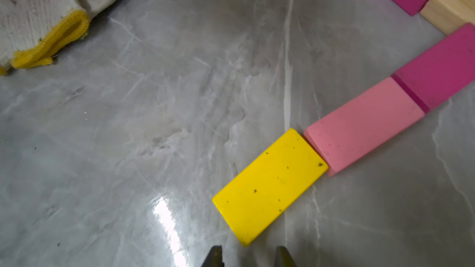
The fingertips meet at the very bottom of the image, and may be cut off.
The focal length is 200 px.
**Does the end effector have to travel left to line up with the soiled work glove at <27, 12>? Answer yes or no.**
Yes.

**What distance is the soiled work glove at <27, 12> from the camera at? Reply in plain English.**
The depth of the soiled work glove at <27, 12> is 0.168 meters.

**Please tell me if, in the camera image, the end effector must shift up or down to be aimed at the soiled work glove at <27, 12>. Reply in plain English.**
In the camera picture, the jaws need to travel toward the soiled work glove at <27, 12> by going up.

